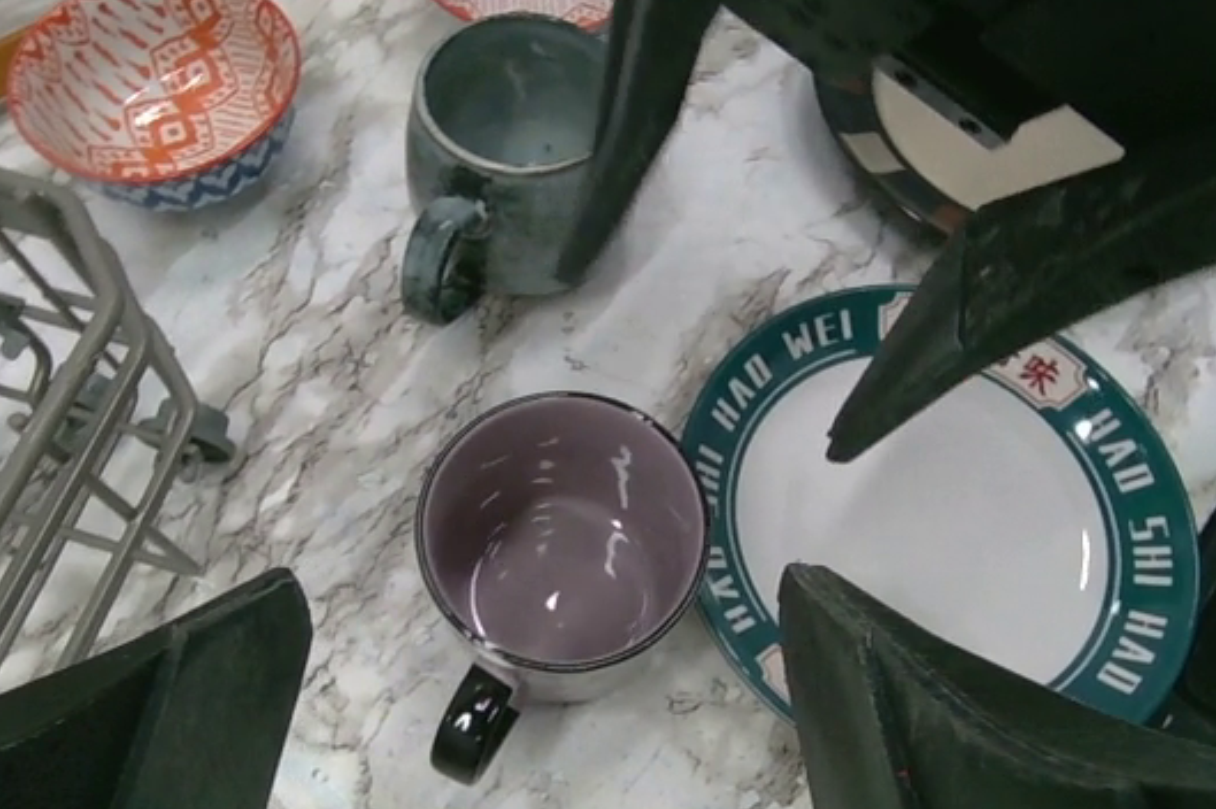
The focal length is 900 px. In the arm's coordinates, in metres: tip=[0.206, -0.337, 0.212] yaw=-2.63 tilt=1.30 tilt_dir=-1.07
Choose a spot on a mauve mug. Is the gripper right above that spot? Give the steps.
Mauve mug: at (564, 520)
Where the gripper would land: (541, 750)
Error right in the picture ≈ 0.008 m
Error up in the picture ≈ 0.083 m
Picture right, in the arm's axes = (cos(yaw), sin(yaw)) = (cos(-2.63), sin(-2.63)) = (-0.872, -0.490)
Picture up, in the arm's axes = (-sin(yaw), cos(yaw)) = (0.490, -0.872)
Move = error right · picture right + error up · picture up = 0.008 · (-0.872, -0.490) + 0.083 · (0.490, -0.872) = (0.034, -0.076) m
New position = tip + move = (0.206, -0.337) + (0.034, -0.076) = (0.240, -0.413) m
Distance to move = √(0.034² + (-0.076)²) = 0.083 m
Lined up (within 0.02 m)? 0.083 ≥ 0.02, so no
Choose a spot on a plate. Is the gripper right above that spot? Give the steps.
Plate: at (1024, 520)
Where the gripper would land: (541, 750)
Error right in the picture ≈ 0.191 m
Error up in the picture ≈ 0.085 m
Picture right, in the arm's axes = (cos(yaw), sin(yaw)) = (cos(-2.63), sin(-2.63)) = (-0.872, -0.490)
Picture up, in the arm's axes = (-sin(yaw), cos(yaw)) = (0.490, -0.872)
Move = error right · picture right + error up · picture up = 0.191 · (-0.872, -0.490) + 0.085 · (0.490, -0.872) = (-0.125, -0.168) m
New position = tip + move = (0.206, -0.337) + (-0.125, -0.168) = (0.081, -0.505) m
Distance to move = √((-0.125)² + (-0.168)²) = 0.209 m
Lined up (within 0.02 m)? 0.209 ≥ 0.02, so no
